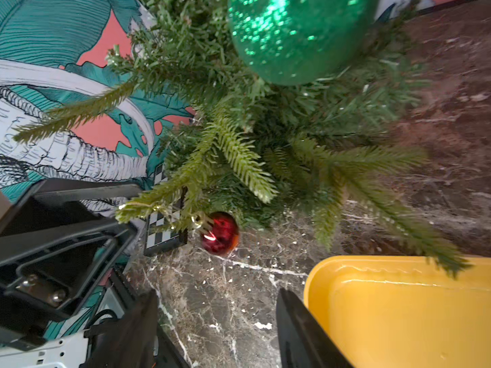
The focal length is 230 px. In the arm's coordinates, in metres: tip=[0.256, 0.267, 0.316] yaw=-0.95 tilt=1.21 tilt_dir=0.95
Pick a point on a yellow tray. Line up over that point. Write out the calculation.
Yellow tray: at (399, 316)
Going straight down, the gripper lands at: (370, 333)
Gap right in the image ≈ 0.036 m
Gap up in the image ≈ 0.015 m
Image right, in the arm's axes = (cos(yaw), sin(yaw)) = (cos(-0.95), sin(-0.95)) = (0.582, -0.813)
Image up, in the arm's axes = (-sin(yaw), cos(yaw)) = (0.813, 0.582)
Move = gap right × image right + gap up × image up = 0.036 × (0.582, -0.813) + 0.015 × (0.813, 0.582) = (0.033, -0.021) m
Goal = tip + move = (0.256, 0.267) + (0.033, -0.021) = (0.289, 0.246) m
Distance to move = √(0.033² + (-0.021)²) = 0.039 m
Lined up already (within 0.02 m)? 0.039 ≥ 0.02, so no
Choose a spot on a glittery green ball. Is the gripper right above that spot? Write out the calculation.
Glittery green ball: at (303, 8)
Going straight down, the gripper lands at: (370, 333)
Gap right in the image ≈ 0.070 m (as if seen from straight overhead; perspective puts the point's pixel left of the landing spot)
Gap up in the image ≈ 0.072 m
Image right, in the arm's axes = (cos(yaw), sin(yaw)) = (cos(-0.95), sin(-0.95)) = (0.582, -0.813)
Image up, in the arm's axes = (-sin(yaw), cos(yaw)) = (0.813, 0.582)
Move = gap right × image right + gap up × image up = 0.070 × (0.582, -0.813) + 0.072 × (0.813, 0.582) = (0.099, -0.015) m
Goal = tip + move = (0.256, 0.267) + (0.099, -0.015) = (0.355, 0.252) m
Distance to move = √(0.099² + (-0.015)²) = 0.100 m
Lined up (within 0.02 m)? 0.100 ≥ 0.02, so no
